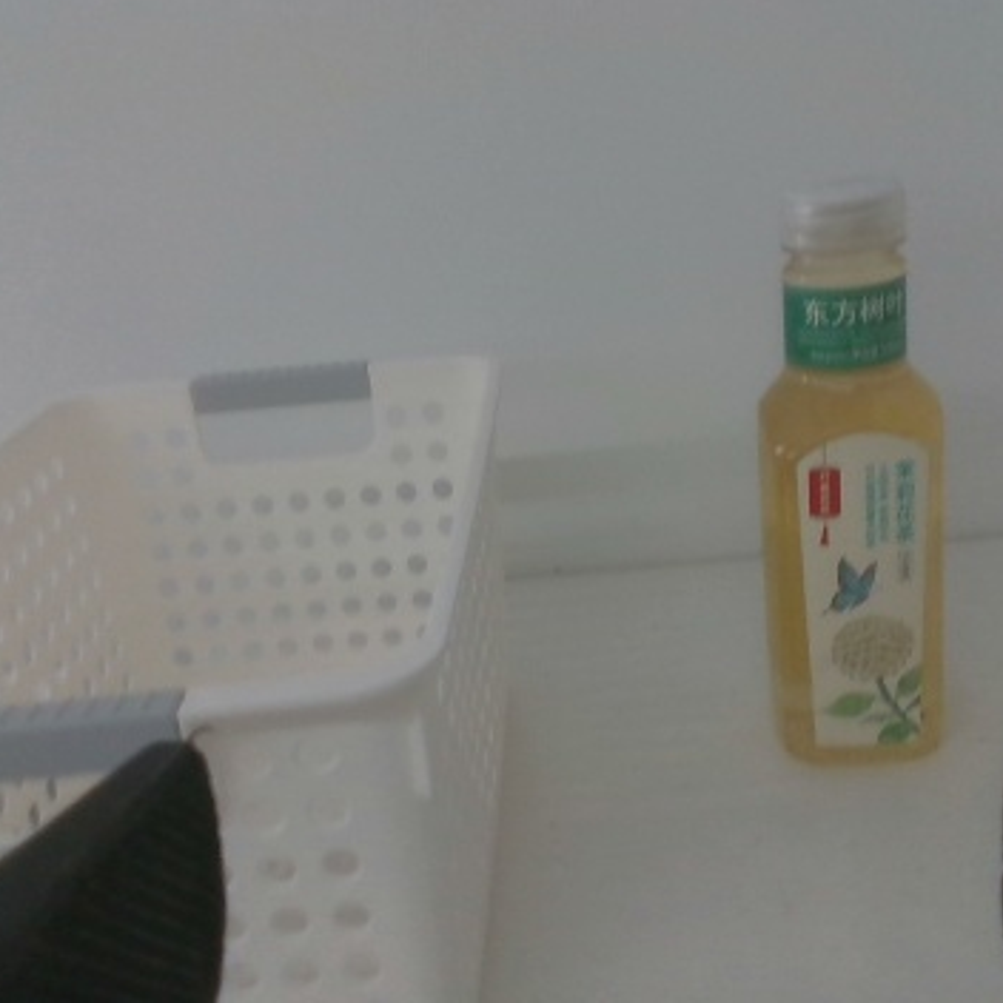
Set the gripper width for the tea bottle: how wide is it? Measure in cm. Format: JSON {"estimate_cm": 5.7}
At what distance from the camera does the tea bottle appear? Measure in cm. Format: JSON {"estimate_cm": 41.1}
